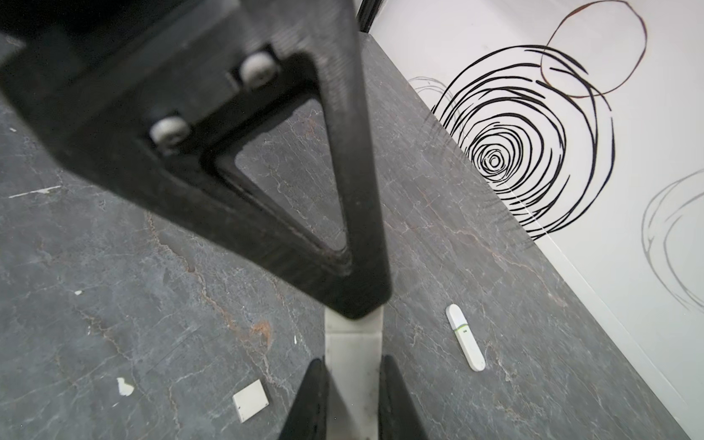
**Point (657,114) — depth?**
36.3 cm

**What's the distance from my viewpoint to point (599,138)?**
41.0 cm

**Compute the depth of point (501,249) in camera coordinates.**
40.4 cm

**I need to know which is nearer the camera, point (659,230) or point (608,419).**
point (608,419)

